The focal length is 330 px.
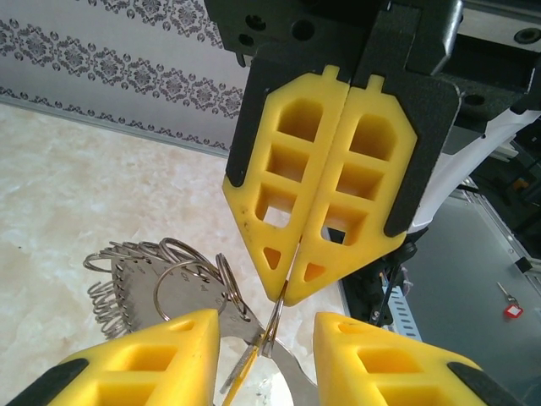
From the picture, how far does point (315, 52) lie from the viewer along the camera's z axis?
0.09 m

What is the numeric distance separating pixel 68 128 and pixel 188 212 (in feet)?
0.86

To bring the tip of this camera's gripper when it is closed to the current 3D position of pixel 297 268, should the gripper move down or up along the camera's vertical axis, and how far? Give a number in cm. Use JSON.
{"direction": "up", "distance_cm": 1.7}

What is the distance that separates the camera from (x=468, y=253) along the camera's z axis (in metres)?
0.73

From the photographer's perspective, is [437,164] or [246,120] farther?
[437,164]

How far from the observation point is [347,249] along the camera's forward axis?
8.9 cm

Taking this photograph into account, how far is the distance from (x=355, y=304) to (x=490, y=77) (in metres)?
0.46

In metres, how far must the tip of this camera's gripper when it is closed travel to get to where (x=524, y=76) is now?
0.11

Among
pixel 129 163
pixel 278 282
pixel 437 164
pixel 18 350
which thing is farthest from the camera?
pixel 129 163

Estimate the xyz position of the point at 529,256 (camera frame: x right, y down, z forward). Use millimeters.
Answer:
(647, 124, 803)

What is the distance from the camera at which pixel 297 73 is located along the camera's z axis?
8.5cm

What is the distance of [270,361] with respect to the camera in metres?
0.41

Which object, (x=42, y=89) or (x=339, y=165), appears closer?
(x=339, y=165)

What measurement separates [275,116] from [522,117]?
0.35 metres

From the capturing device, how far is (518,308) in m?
0.64

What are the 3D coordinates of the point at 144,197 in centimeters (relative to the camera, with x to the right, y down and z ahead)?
(-19.0, -1.3, 52.2)

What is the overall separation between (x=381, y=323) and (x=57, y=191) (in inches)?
20.29

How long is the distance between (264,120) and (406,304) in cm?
55.9

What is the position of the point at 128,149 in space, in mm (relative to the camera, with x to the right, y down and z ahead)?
(-241, -100, 585)

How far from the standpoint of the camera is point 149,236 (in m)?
0.48

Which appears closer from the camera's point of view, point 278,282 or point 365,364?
point 365,364

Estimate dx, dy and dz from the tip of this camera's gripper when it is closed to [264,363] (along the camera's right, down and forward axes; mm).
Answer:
(-2, 159, 312)

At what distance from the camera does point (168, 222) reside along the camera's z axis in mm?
504

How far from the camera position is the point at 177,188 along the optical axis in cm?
56.2

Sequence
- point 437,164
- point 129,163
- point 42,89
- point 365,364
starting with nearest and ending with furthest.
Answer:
point 365,364 → point 437,164 → point 129,163 → point 42,89

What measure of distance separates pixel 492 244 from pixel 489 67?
2.789 feet

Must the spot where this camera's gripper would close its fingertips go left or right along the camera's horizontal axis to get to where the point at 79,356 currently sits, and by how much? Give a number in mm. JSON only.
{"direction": "left", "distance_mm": 38}
